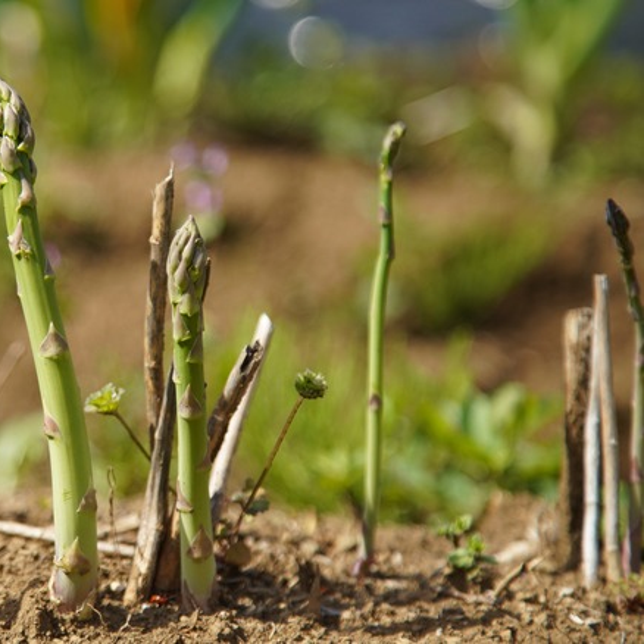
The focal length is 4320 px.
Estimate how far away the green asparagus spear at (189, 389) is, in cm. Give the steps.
Endpoints: (186, 220), (196, 609)
True size ≈ 16.1 cm
Apparent size = √((196 - 186)² + (609 - 220)²) = 389 px
Distance = focal length × true size / apparent size = 4320 × 16.1 / 389 = 178.8 cm
